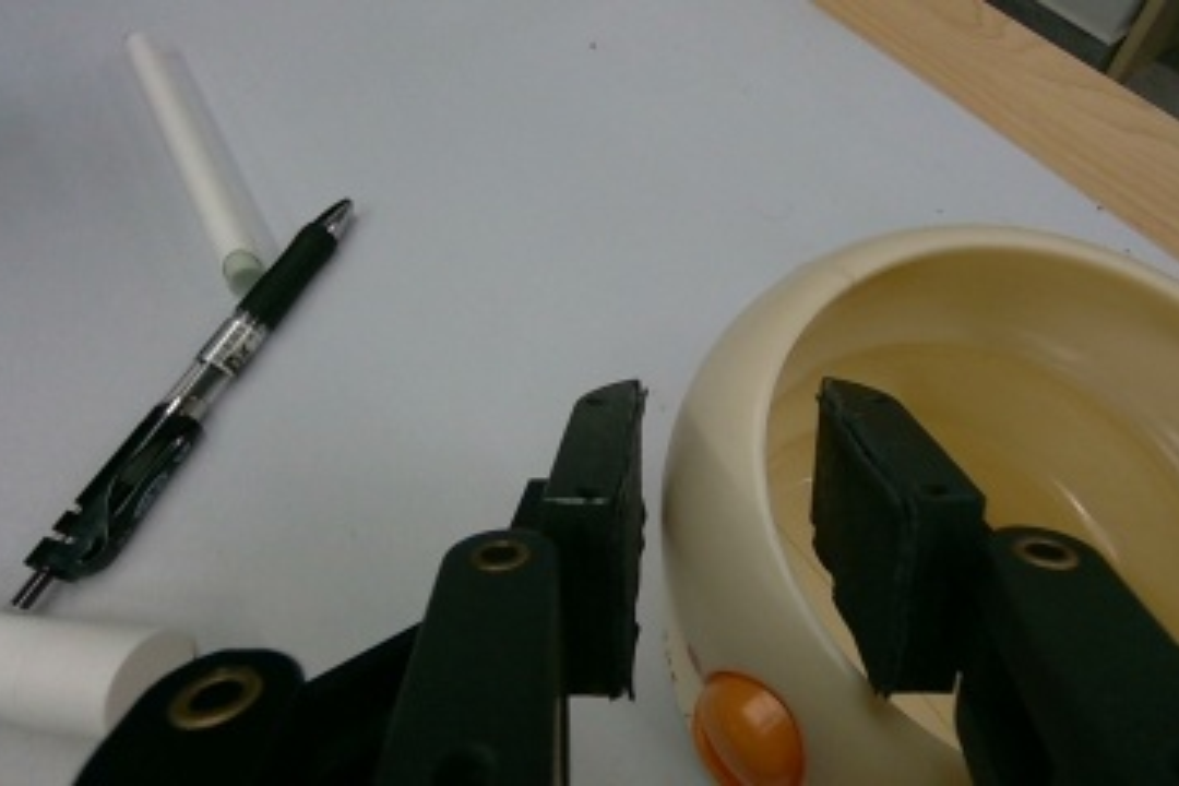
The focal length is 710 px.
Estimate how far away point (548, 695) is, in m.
0.052
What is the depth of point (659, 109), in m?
0.278
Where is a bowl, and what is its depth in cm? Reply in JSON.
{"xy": [1124, 407], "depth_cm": 14.6}
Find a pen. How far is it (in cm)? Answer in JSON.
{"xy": [188, 401], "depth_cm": 20.3}
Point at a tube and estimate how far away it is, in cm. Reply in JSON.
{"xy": [198, 155], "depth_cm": 25.0}
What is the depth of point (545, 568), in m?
0.067
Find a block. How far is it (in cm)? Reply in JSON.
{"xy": [60, 666], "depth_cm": 15.3}
